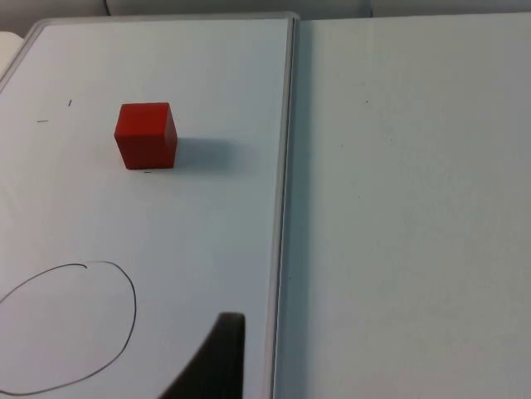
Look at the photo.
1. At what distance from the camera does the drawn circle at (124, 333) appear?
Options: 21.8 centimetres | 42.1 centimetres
42.1 centimetres
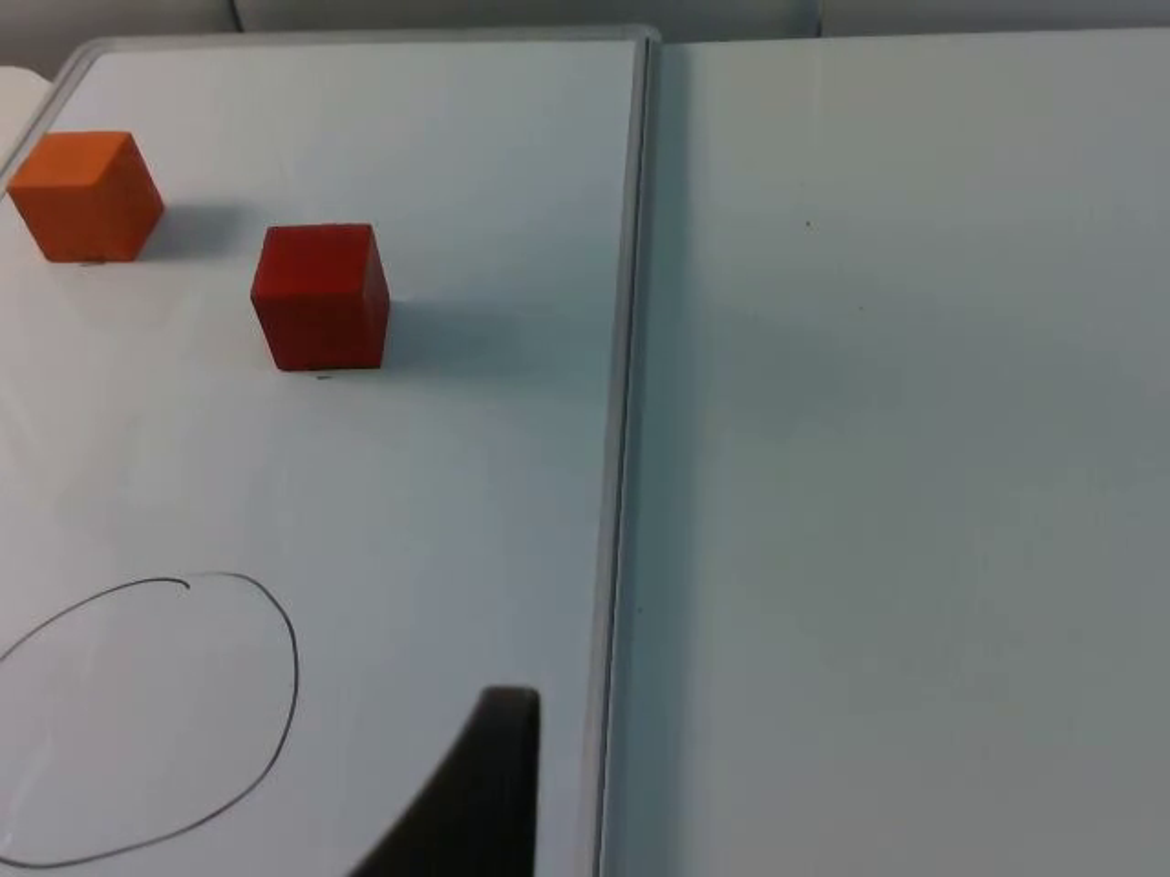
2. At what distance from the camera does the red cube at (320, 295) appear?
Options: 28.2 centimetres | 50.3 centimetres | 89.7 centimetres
50.3 centimetres
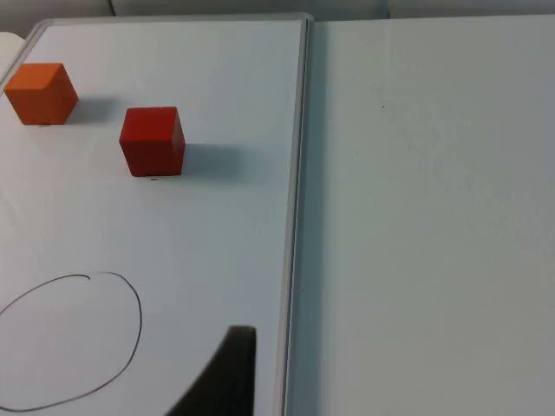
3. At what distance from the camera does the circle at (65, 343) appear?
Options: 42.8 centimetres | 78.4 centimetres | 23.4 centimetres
42.8 centimetres
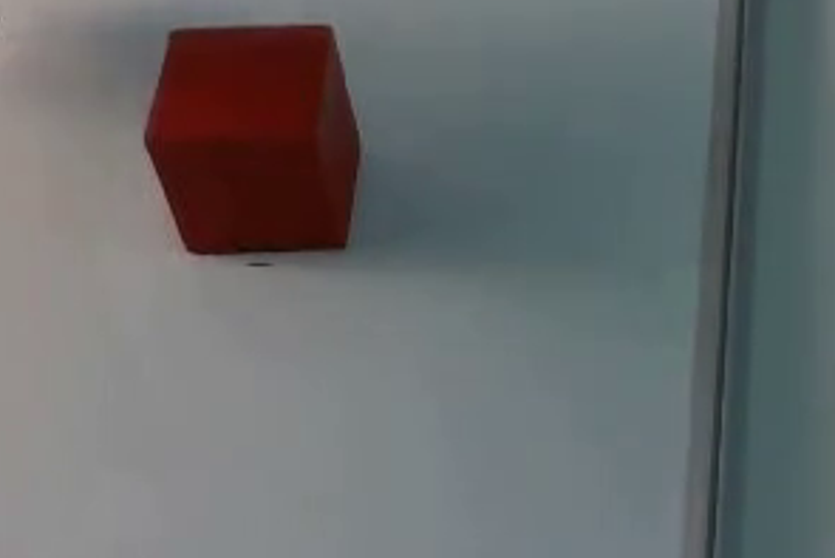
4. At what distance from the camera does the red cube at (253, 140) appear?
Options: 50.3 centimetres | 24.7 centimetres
50.3 centimetres
